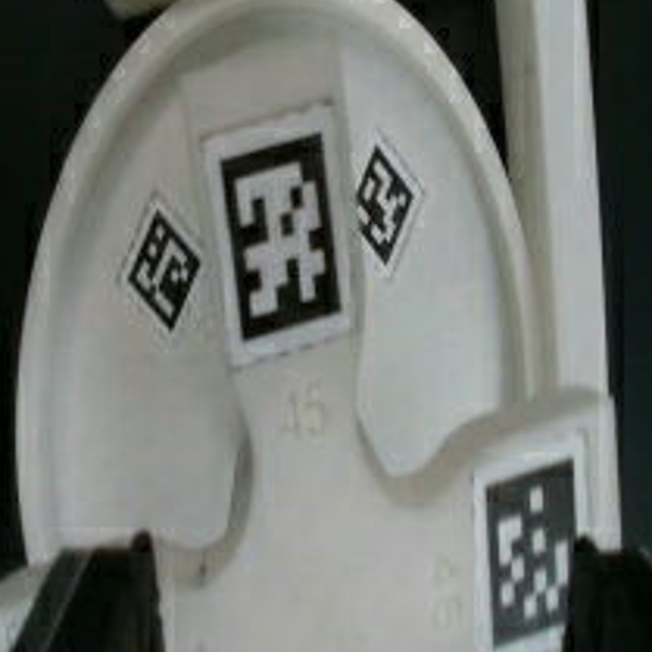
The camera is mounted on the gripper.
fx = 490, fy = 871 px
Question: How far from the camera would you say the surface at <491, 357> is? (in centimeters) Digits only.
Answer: 21.1

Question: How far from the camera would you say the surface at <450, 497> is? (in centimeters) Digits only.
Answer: 9.9

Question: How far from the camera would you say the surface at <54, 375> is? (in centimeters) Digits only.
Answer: 19.2

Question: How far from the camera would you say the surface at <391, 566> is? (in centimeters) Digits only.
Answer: 9.8

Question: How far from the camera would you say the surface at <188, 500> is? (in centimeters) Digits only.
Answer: 20.2

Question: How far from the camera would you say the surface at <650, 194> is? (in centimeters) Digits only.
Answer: 21.7

